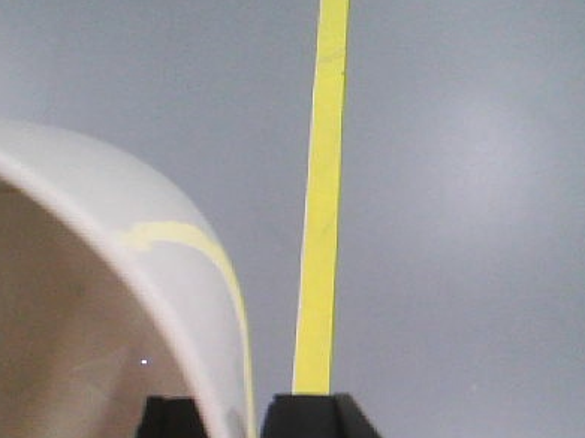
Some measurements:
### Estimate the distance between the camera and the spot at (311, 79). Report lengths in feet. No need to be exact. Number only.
5

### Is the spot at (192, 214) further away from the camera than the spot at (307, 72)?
Nope.

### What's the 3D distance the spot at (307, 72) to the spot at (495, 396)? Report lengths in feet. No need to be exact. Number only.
2

